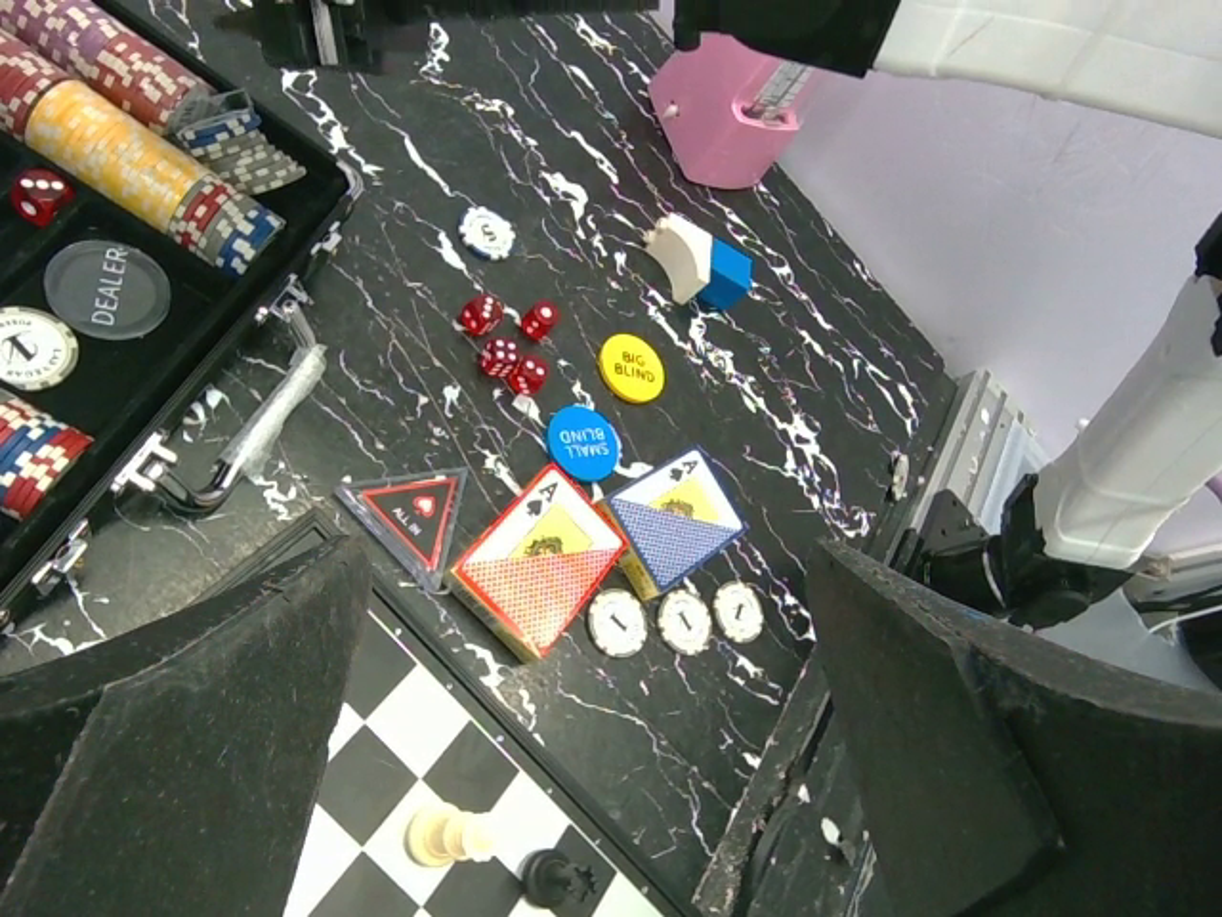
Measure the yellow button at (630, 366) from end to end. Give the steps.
Real size: about 4.9 cm
Opposite edges: (615, 337), (647, 400)
Size in the image = sqrt((647 - 615)^2 + (400 - 337)^2) = 71 px
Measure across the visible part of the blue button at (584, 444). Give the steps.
Real size: about 5.0 cm
Opposite edges: (555, 415), (611, 471)
Size in the image = sqrt((611 - 555)^2 + (471 - 415)^2) = 79 px
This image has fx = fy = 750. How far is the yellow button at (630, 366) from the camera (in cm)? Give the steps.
Depth = focal length * real size / size in the image = 750 * 4.9 / 71 = 51.8 cm
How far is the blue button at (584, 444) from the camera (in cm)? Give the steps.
Depth = focal length * real size / size in the image = 750 * 5.0 / 79 = 47.5 cm
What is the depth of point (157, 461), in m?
0.310
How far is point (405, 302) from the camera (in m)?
0.440
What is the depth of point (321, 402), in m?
0.390
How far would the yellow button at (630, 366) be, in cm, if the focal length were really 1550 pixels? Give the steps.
Depth = focal length * real size / size in the image = 1550 * 4.9 / 71 = 107.0 cm
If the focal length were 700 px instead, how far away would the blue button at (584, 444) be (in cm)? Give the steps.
Depth = focal length * real size / size in the image = 700 * 5.0 / 79 = 44.3 cm
